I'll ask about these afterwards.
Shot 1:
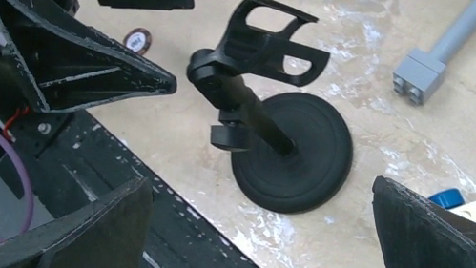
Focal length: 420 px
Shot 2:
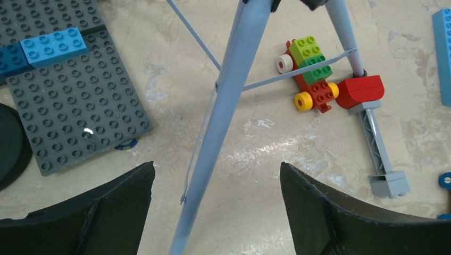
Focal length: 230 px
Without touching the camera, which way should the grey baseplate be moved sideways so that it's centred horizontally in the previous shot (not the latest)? Left
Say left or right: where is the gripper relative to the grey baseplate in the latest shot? Right
